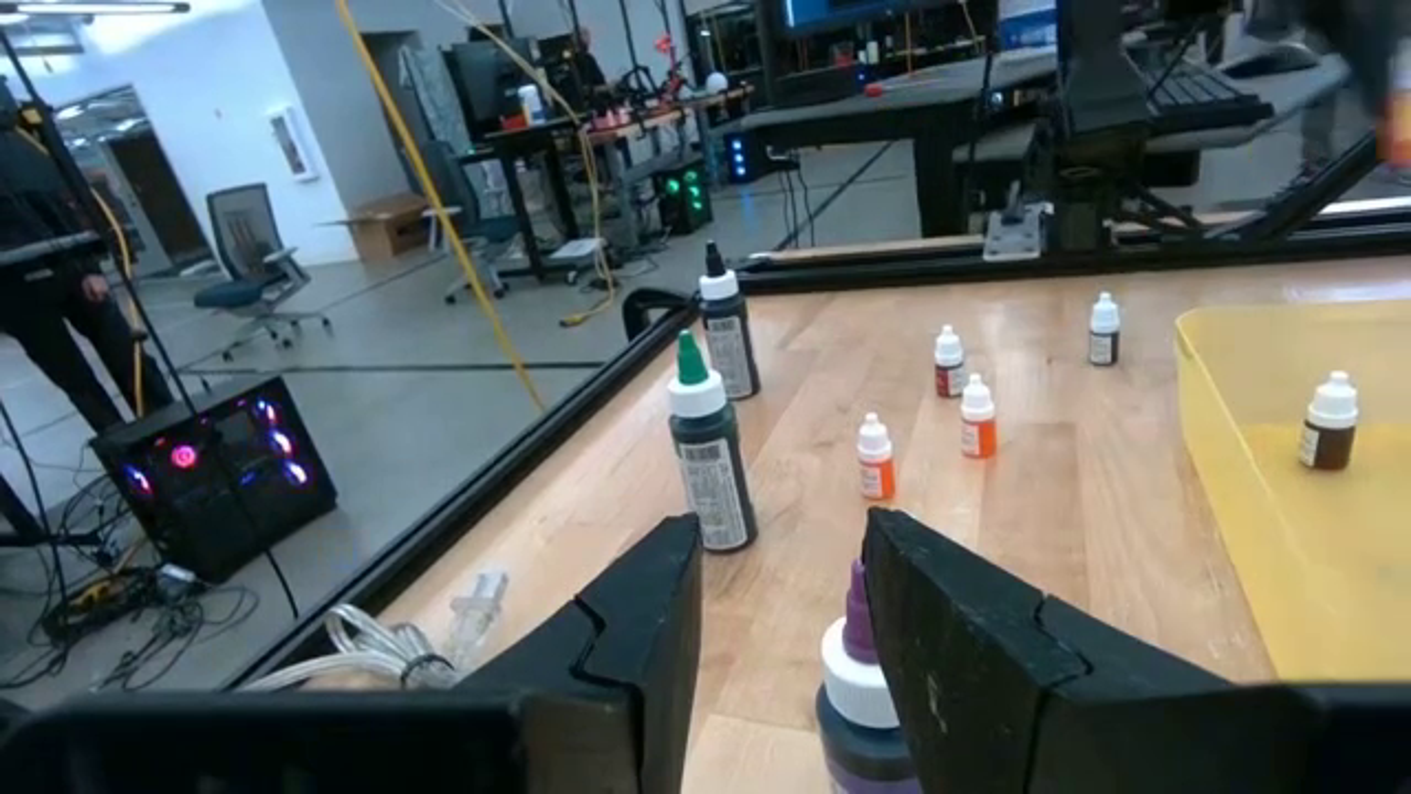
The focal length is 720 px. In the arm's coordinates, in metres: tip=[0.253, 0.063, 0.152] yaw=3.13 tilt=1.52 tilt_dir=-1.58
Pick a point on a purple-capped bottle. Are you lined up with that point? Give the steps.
Purple-capped bottle: at (860, 695)
Spot straight below the gripper: below the image
Error right in the image ≈ 0.015 m
Error up in the image ≈ 0.067 m
Image right, in the arm's axes = (cos(yaw), sin(yaw)) = (cos(3.13), sin(3.13)) = (-1.000, 0.012)
Image up, in the arm's axes = (-sin(yaw), cos(yaw)) = (-0.012, -1.000)
Move = error right * image right + error up * image up = 0.015 * (-1.000, 0.012) + 0.067 * (-0.012, -1.000) = (-0.016, -0.067) m
New position = tip + move = (0.253, 0.063) + (-0.016, -0.067) = (0.237, -0.004) m
Length of the move = sqrt((-0.016)^2 + (-0.067)^2) = 0.069 m
Lined up (within 0.02 m)? 0.069 >= 0.02, so no
